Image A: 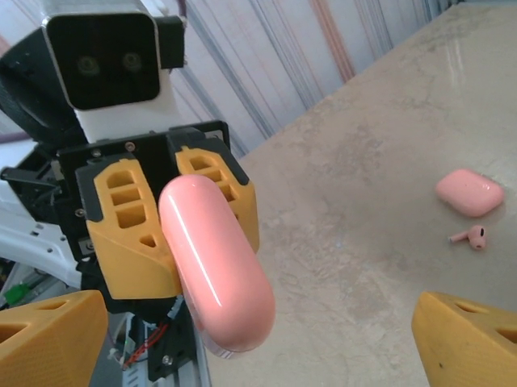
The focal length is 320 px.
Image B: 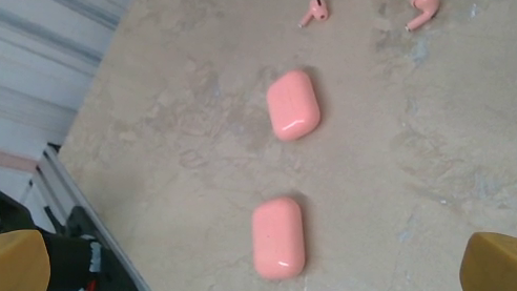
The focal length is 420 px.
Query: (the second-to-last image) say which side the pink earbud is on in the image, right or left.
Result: right
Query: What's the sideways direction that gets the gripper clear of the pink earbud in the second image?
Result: left
